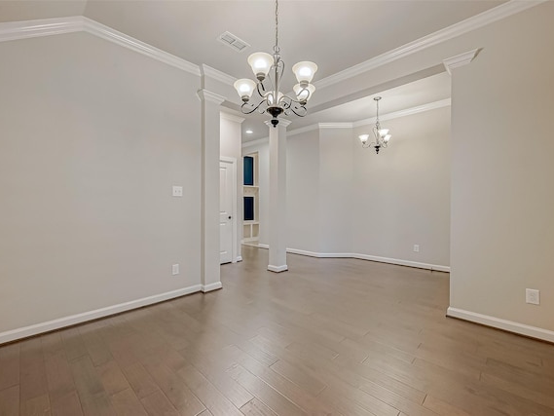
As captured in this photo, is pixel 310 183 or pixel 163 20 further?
pixel 310 183

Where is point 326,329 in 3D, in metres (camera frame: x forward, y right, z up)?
(2.49, 0.47, -1.16)

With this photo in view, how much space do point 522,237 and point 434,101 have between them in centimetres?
304

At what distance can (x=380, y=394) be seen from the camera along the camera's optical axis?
5.40ft

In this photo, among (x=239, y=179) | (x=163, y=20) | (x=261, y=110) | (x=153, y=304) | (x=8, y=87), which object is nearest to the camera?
(x=8, y=87)

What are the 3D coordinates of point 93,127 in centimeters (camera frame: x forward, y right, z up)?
(258, -186, 82)

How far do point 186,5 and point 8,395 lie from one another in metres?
3.20

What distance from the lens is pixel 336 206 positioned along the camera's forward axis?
584cm

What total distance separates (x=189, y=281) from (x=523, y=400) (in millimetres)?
3198

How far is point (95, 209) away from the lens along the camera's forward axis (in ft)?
8.52

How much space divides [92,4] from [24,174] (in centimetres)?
164

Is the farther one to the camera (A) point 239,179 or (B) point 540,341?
(A) point 239,179

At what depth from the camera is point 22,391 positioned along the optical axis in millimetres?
1601

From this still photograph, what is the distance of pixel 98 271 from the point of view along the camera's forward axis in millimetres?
2634

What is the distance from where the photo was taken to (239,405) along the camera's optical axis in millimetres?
1524

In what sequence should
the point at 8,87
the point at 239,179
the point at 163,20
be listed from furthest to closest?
1. the point at 239,179
2. the point at 163,20
3. the point at 8,87

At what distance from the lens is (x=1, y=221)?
6.89 ft

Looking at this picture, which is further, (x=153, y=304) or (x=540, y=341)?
(x=153, y=304)

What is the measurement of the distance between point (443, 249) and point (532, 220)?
2462mm

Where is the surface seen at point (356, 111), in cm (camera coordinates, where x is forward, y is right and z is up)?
(501, 151, 183)

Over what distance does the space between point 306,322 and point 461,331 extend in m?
1.43

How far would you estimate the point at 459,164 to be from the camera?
2.76 m

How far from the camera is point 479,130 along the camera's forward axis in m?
2.64
